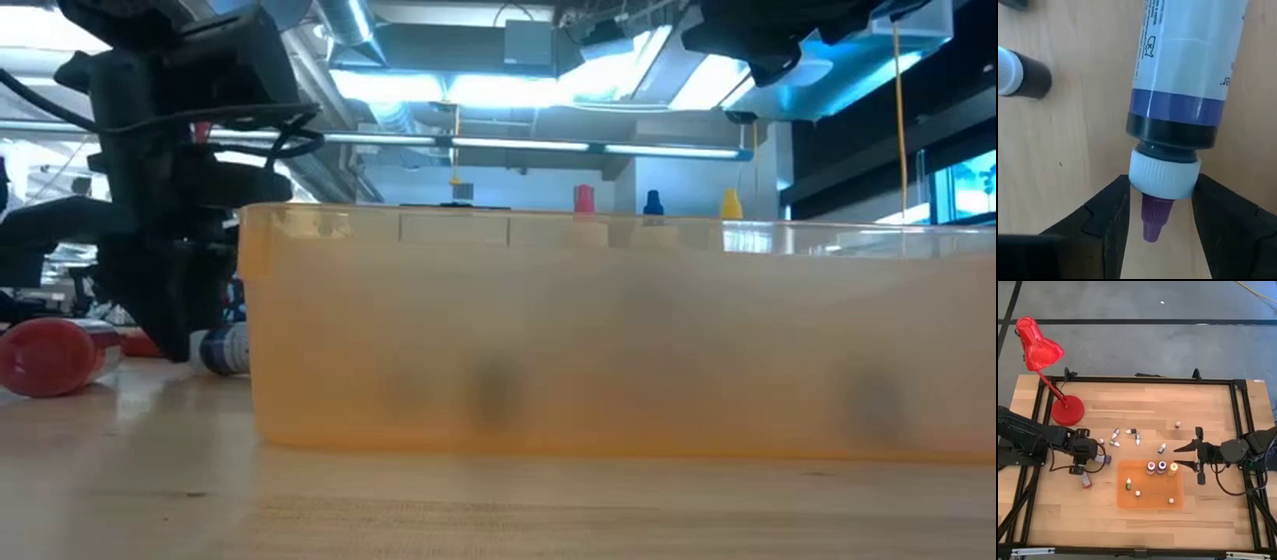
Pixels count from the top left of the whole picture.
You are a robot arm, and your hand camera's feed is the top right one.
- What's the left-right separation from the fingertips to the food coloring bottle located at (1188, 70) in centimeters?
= right: 0.8
